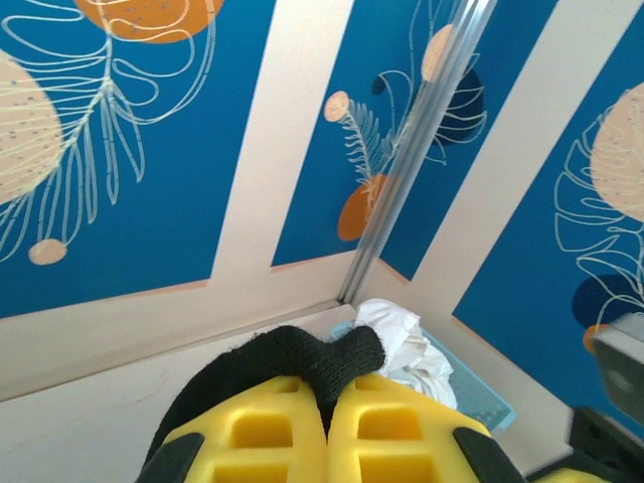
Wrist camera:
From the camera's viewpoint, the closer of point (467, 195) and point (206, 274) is point (206, 274).
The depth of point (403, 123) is 77 centimeters.
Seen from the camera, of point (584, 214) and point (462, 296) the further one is point (462, 296).
